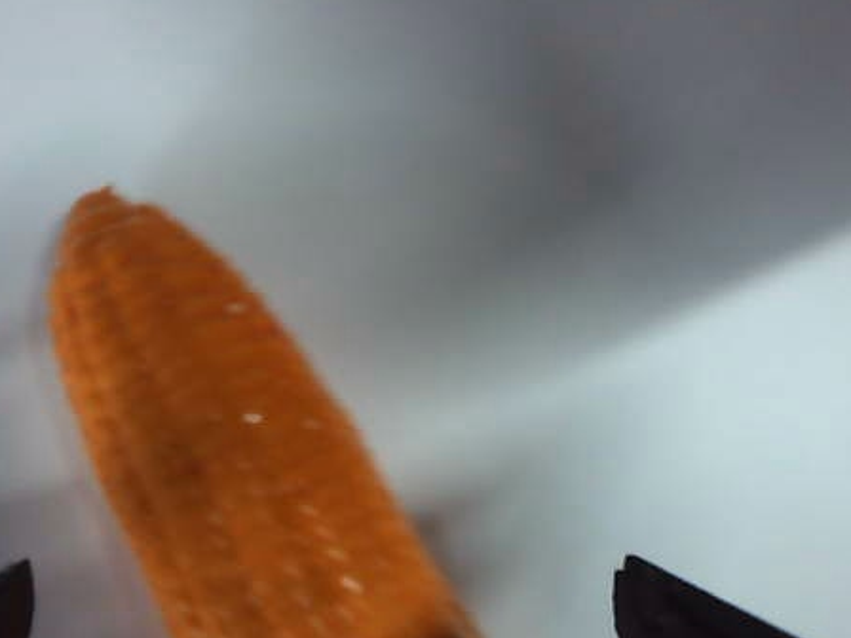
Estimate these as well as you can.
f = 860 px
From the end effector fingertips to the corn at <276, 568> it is 1.1 centimetres.
